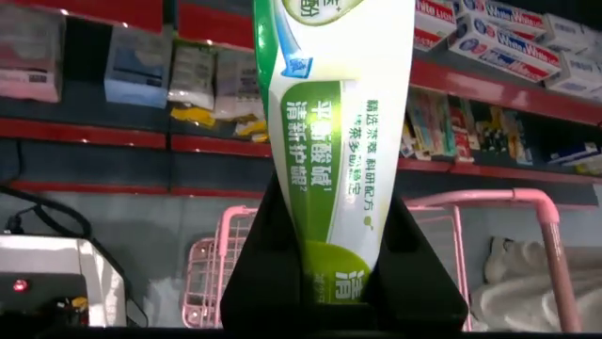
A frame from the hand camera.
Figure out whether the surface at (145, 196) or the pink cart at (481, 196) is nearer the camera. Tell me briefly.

The pink cart at (481, 196) is the nearer one.

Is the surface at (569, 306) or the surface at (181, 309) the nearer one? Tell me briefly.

The surface at (569, 306) is closest.

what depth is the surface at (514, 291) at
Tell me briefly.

Close to 156.3 cm.

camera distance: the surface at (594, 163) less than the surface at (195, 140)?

No

